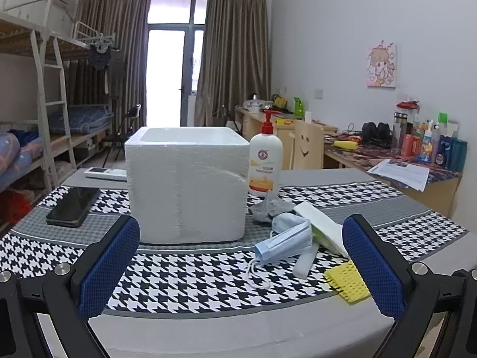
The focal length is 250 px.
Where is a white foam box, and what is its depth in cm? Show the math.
Location: (186, 175)
Opposite edges: (128, 185), (246, 185)
Size in the image = 246 - 128 = 118 px
Real size ≈ 16.8 cm
Distance = focal length * real size / size in the image = 250 * 16.8 / 118 = 35.6 cm
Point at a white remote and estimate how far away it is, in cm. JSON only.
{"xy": [106, 173], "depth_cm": 56.8}
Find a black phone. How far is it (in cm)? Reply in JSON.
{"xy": [71, 209], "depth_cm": 37.4}
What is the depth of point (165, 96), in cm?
377.3
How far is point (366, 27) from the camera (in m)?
1.474
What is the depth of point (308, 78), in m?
2.494
